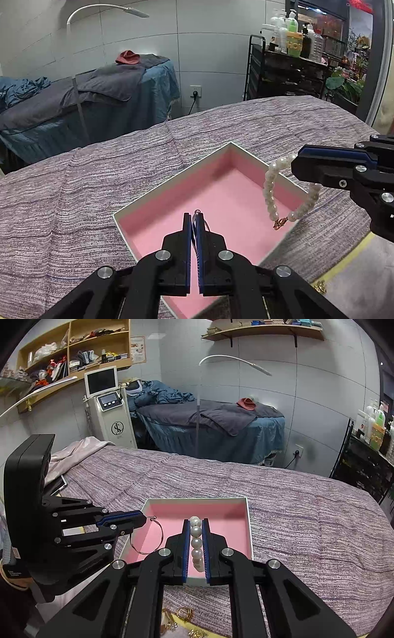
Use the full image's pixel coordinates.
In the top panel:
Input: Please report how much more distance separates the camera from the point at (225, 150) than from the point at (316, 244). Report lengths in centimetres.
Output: ~9.0 centimetres
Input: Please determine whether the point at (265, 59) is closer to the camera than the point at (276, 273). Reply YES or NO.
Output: NO
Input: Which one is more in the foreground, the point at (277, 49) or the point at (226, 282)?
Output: the point at (226, 282)
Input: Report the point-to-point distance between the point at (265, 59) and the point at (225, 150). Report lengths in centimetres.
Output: ~68.0 centimetres
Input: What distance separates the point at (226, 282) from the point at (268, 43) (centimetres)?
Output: ~98.9 centimetres
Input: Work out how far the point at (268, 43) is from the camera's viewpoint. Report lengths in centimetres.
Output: ~74.4 centimetres
